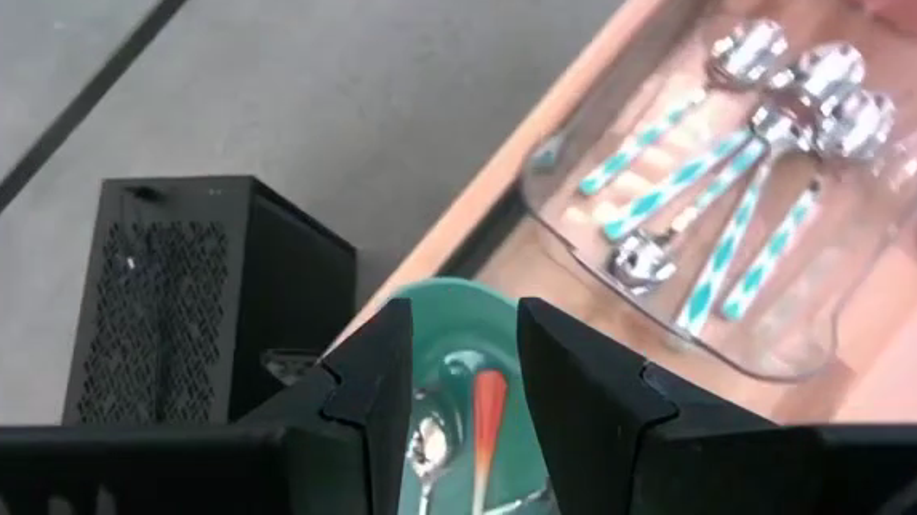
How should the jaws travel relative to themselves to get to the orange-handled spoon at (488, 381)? 3.6 cm to the right / 15.5 cm down / 19.3 cm forward
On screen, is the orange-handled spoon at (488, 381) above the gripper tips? no
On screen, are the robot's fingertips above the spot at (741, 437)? yes
